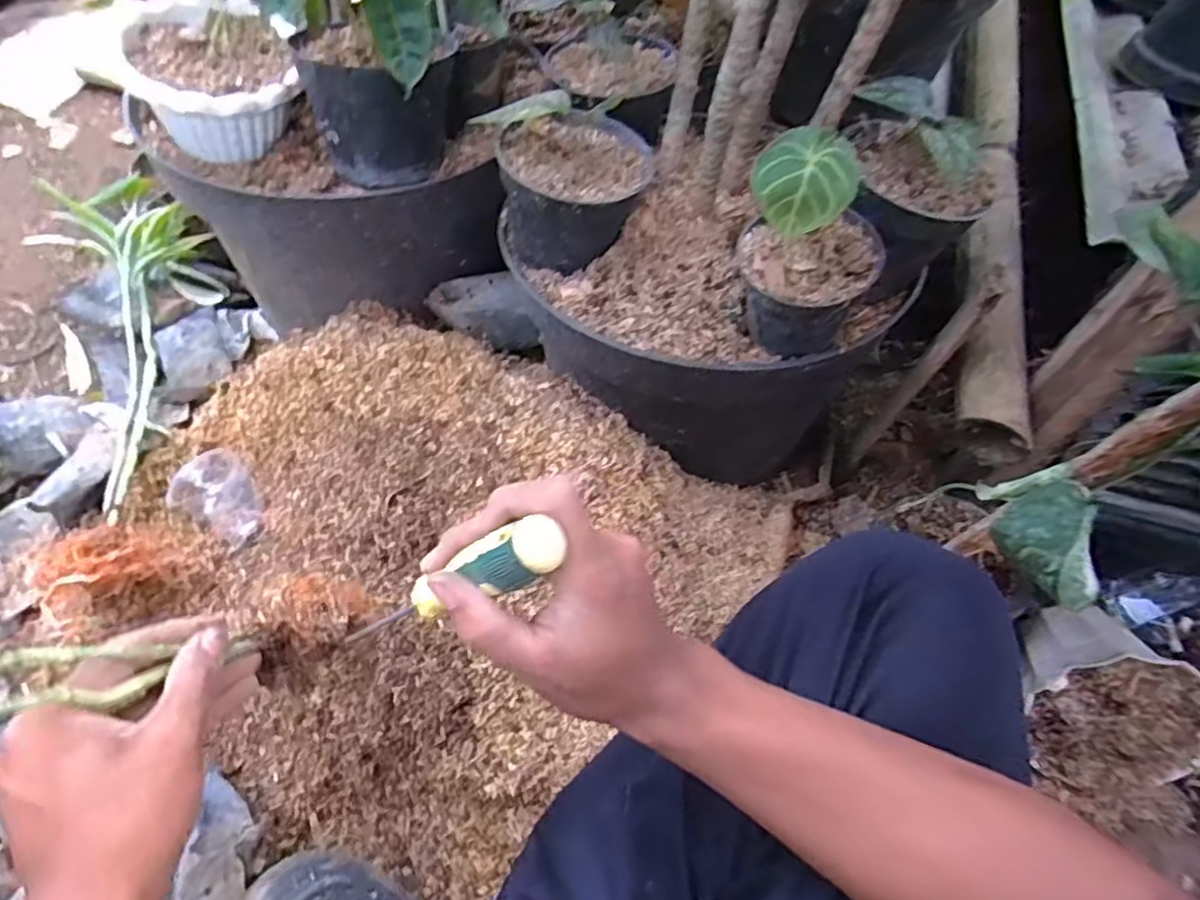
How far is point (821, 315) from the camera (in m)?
0.47
